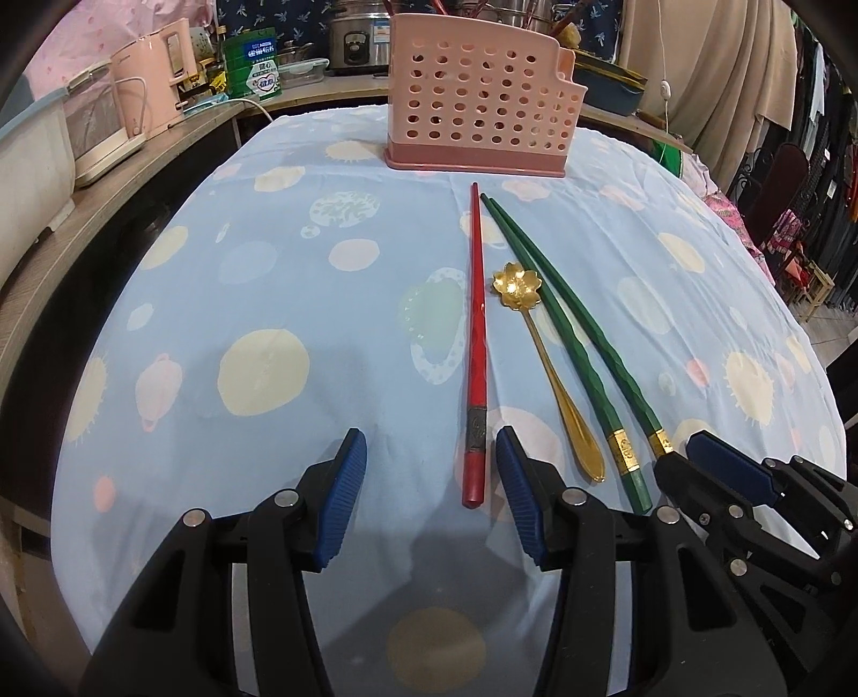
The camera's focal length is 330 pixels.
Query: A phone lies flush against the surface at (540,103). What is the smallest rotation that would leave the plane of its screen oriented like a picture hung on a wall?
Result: 2°
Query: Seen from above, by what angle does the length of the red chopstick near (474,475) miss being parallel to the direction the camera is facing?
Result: 0°
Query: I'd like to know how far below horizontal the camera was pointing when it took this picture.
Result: 55°
